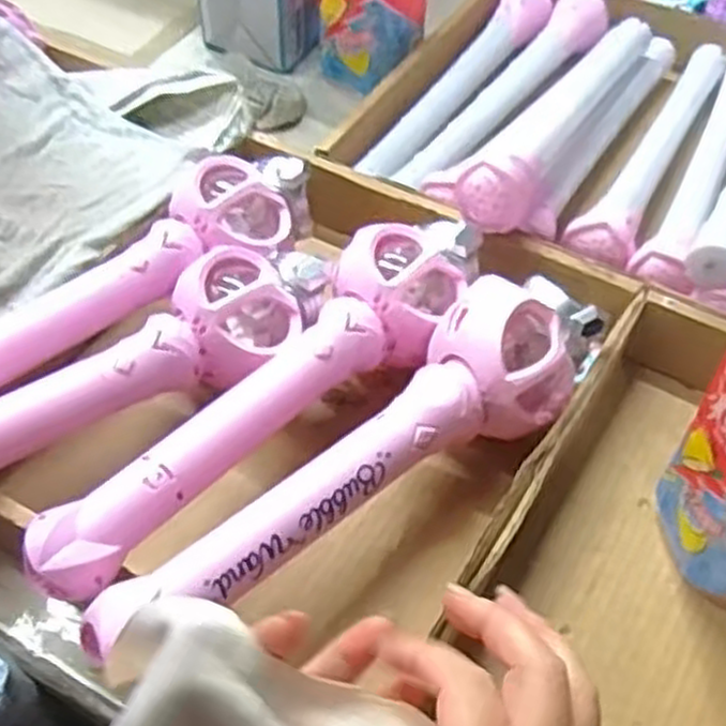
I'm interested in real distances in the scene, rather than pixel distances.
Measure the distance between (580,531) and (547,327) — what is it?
0.132 meters

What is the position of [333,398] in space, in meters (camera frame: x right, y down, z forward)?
(-0.022, 0.028, 0.594)

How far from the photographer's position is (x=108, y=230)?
635 mm

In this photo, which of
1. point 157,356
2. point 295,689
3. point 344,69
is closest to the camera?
point 295,689

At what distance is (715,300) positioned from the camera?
0.594 meters

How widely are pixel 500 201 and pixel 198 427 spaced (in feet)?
0.888

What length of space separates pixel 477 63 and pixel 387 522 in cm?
46.9

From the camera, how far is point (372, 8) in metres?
0.759

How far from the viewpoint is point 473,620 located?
0.289 m

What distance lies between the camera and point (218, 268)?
559 mm

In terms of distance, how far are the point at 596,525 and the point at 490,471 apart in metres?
0.076

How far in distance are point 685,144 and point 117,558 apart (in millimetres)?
584

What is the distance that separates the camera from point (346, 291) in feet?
1.887

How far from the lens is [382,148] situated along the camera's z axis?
2.386ft

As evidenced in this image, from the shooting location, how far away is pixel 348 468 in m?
0.457

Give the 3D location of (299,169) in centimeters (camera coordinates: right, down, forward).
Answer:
(-4.9, -14.1, 64.6)

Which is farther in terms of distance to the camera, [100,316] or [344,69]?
[344,69]

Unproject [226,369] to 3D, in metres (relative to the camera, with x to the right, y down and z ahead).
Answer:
(-0.091, 0.007, 0.553)

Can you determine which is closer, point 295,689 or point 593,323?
point 295,689

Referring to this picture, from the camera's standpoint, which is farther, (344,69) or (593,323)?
(344,69)

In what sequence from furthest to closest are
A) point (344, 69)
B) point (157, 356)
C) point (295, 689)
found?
1. point (344, 69)
2. point (157, 356)
3. point (295, 689)

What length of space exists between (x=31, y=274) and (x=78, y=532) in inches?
10.49

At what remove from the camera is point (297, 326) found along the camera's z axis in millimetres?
558
